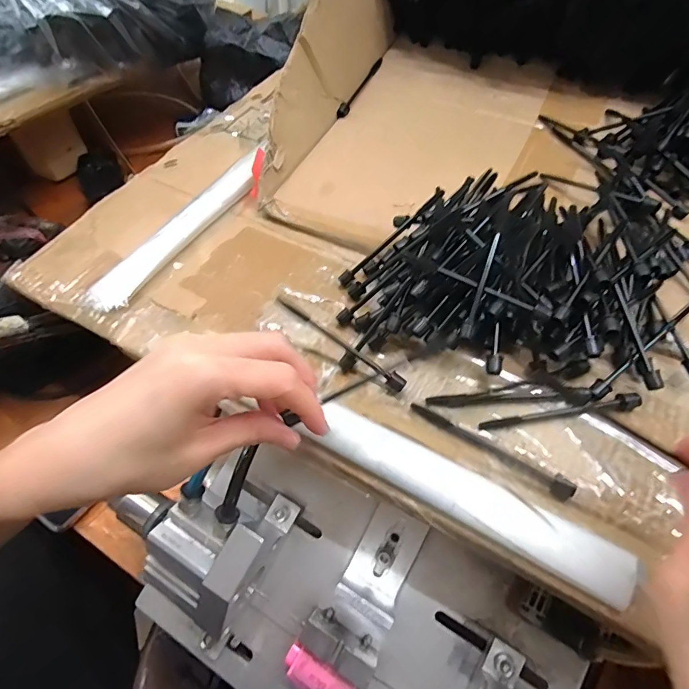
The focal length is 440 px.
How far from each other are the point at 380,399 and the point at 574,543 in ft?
0.42

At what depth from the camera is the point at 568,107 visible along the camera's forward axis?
17.01 inches

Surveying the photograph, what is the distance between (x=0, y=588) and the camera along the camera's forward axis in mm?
411

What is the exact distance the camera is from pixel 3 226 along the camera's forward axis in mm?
538

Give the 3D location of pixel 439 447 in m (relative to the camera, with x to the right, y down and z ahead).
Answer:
(0.057, 0.061, 0.260)

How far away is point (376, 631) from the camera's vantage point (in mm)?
293

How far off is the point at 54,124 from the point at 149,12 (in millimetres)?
184

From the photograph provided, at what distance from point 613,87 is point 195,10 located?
20.18 inches

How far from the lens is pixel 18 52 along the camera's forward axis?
0.47 m

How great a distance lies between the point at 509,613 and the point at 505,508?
0.370 feet

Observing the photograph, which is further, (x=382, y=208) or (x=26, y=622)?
(x=26, y=622)

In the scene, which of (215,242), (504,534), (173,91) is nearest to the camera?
(504,534)

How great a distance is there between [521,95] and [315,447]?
0.42 m

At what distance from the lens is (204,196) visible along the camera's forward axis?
395 mm

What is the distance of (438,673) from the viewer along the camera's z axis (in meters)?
0.28

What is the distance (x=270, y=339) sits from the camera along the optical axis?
217mm

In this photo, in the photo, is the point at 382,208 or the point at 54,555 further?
the point at 54,555

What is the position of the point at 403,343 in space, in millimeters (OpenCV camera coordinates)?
(41, -1, 306)

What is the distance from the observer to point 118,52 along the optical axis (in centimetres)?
55.2

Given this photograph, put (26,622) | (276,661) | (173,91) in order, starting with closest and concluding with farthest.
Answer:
(276,661)
(26,622)
(173,91)

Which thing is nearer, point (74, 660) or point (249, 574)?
point (249, 574)

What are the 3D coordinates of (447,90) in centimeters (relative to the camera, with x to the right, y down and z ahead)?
(10.9, -26.8, 46.1)

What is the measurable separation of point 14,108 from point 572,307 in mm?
623
